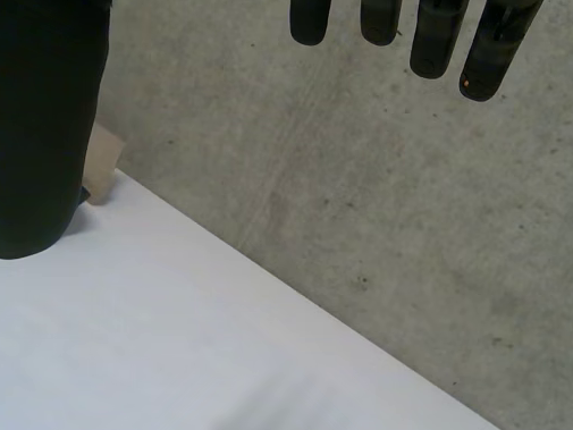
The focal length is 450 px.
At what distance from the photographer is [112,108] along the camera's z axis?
0.86m

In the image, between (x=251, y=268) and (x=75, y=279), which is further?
(x=251, y=268)

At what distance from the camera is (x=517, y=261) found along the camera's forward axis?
0.61m

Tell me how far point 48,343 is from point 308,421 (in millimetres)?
255

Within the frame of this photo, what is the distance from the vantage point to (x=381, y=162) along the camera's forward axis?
670 millimetres

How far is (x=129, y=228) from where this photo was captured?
25.61 inches

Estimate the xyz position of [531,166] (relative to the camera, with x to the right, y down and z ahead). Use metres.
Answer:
(0.330, -0.066, 0.592)

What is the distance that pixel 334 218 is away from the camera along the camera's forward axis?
706mm

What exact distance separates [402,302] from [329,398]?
0.23 m

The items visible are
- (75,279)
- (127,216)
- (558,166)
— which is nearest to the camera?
(75,279)

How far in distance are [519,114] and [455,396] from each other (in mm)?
413

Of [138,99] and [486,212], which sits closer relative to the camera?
[486,212]

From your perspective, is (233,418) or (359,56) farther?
(359,56)

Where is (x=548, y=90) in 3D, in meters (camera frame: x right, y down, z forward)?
(0.346, -0.165, 0.576)

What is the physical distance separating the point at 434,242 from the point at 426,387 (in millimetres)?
208

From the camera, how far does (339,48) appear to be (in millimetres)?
679

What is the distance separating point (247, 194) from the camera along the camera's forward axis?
762mm

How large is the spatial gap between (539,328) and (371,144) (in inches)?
13.62

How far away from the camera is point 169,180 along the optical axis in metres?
0.82

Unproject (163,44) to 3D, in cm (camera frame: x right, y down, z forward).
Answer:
(-22.2, -31.0, 80.3)

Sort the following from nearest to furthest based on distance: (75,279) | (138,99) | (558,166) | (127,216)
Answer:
1. (75,279)
2. (558,166)
3. (127,216)
4. (138,99)

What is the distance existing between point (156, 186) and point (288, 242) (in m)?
0.28

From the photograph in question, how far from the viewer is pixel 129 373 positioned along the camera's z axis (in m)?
0.40
